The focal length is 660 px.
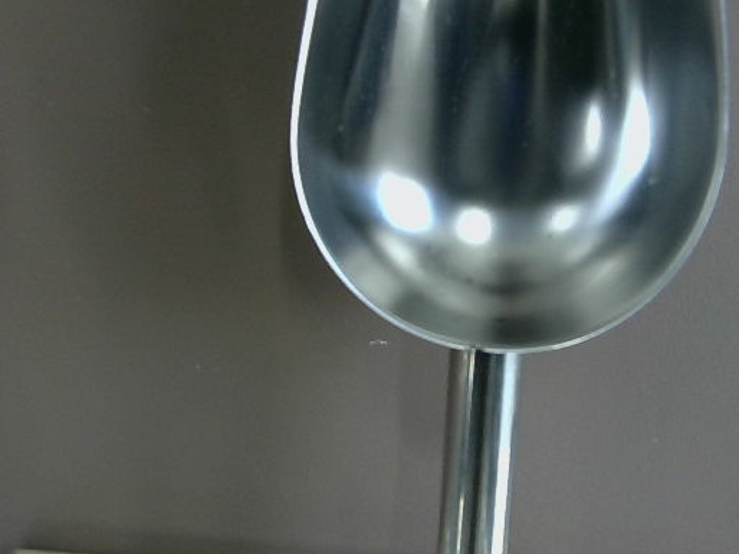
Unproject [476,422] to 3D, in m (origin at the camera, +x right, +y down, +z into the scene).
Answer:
(0.021, 0.029, 0.133)

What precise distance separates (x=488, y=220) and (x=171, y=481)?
0.16 meters

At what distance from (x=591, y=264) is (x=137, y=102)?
13.3 cm

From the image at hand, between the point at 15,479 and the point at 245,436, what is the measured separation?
85 mm

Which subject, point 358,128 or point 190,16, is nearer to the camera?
point 358,128

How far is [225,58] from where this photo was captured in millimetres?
182

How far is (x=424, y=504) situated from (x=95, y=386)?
117 mm

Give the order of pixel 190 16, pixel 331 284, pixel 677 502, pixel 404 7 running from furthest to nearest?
pixel 677 502 → pixel 331 284 → pixel 190 16 → pixel 404 7

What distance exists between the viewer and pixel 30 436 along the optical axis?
0.23 m

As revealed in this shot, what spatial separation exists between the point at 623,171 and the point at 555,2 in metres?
0.03

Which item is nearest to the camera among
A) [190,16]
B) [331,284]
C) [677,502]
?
[190,16]

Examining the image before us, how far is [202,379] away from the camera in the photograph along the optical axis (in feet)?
0.71

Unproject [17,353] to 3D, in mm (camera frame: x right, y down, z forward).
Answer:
(-114, 25, 216)

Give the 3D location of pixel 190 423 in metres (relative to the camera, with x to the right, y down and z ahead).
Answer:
(-0.060, 0.049, 0.222)

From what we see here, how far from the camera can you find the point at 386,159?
0.401ft

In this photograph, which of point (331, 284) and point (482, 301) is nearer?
point (482, 301)

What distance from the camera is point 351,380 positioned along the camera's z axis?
0.703 ft

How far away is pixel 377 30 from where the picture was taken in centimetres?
12.0

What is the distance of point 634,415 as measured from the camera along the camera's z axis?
214 millimetres

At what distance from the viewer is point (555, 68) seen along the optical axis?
0.12 m

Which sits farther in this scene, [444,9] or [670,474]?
[670,474]

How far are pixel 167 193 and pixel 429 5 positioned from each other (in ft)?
0.35

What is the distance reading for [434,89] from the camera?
0.12 m
